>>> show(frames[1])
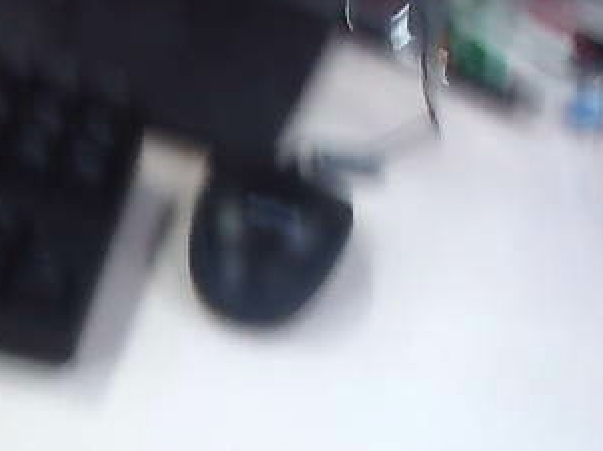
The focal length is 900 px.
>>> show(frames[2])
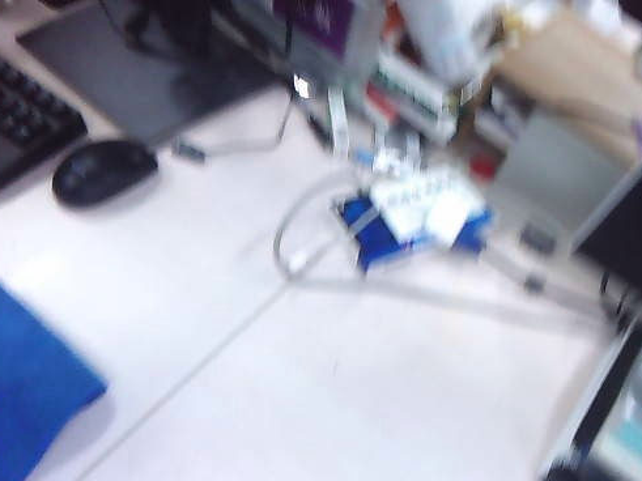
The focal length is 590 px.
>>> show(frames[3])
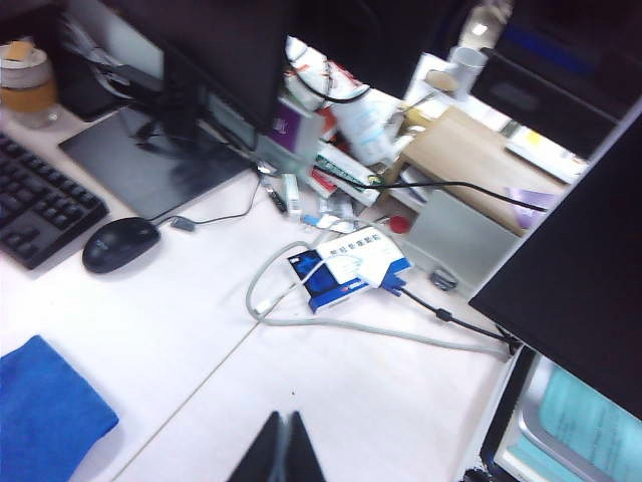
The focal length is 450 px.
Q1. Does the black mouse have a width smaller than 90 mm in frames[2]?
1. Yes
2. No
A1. 1.

